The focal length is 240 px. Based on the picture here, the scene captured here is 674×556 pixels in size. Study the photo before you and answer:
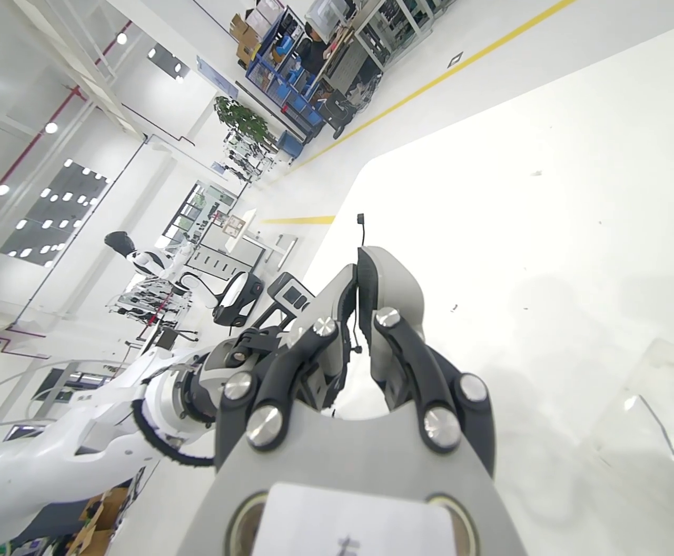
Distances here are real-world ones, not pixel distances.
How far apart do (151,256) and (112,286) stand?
3.92 m

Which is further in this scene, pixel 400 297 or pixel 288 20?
pixel 288 20

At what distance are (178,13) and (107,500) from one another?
666.6 cm

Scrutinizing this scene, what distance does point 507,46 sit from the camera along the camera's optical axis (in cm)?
164.9

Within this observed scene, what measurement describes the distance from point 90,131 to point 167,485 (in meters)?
7.03

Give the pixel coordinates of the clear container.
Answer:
(642, 400)

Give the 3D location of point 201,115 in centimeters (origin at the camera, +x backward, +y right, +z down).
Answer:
(-572.3, -378.4, -351.5)

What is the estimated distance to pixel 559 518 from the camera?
170mm

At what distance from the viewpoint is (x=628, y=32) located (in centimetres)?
104.6

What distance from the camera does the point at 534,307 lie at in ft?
0.80

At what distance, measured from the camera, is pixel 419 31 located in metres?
2.90

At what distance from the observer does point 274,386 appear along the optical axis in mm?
68

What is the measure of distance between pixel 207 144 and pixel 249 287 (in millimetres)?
5168

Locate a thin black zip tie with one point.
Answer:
[363, 231]

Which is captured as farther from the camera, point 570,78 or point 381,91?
point 381,91

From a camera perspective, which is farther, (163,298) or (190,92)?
(190,92)

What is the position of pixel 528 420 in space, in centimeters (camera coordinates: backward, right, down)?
(-20.8, 15.1, 14.2)

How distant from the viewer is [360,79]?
371.3 centimetres

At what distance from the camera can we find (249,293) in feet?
9.06
